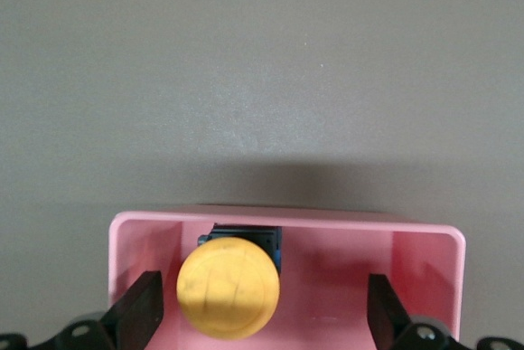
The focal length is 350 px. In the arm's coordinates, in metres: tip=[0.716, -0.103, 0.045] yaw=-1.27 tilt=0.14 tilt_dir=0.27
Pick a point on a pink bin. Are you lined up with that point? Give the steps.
Pink bin: at (318, 330)
Where the gripper would land: (268, 282)
Gap right in the picture: about 0.027 m
Gap up in the picture: about -0.045 m
Picture right, in the arm's axes = (cos(yaw), sin(yaw)) = (cos(-1.27), sin(-1.27)) = (0.296, -0.955)
Picture up, in the arm's axes = (-sin(yaw), cos(yaw)) = (0.955, 0.296)
Move = gap right * picture right + gap up * picture up = 0.027 * (0.296, -0.955) + (-0.045) * (0.955, 0.296) = (-0.035, -0.039) m
New position = tip + move = (0.716, -0.103) + (-0.035, -0.039) = (0.681, -0.142) m
Distance to move = sqrt((-0.035)^2 + (-0.039)^2) = 0.052 m
Lined up (within 0.02 m)? 0.052 >= 0.02, so no
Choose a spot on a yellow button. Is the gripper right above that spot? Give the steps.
Yellow button: at (228, 282)
Where the gripper would land: (268, 282)
Gap right in the picture: about -0.013 m
Gap up in the picture: about 0.012 m
Picture right, in the arm's axes = (cos(yaw), sin(yaw)) = (cos(-1.27), sin(-1.27)) = (0.296, -0.955)
Picture up, in the arm's axes = (-sin(yaw), cos(yaw)) = (0.955, 0.296)
Move = gap right * picture right + gap up * picture up = -0.013 * (0.296, -0.955) + 0.012 * (0.955, 0.296) = (0.008, 0.016) m
New position = tip + move = (0.716, -0.103) + (0.008, 0.016) = (0.724, -0.087) m
Distance to move = sqrt(0.008^2 + 0.016^2) = 0.018 m
Lined up (within 0.02 m)? 0.018 < 0.02, so yes
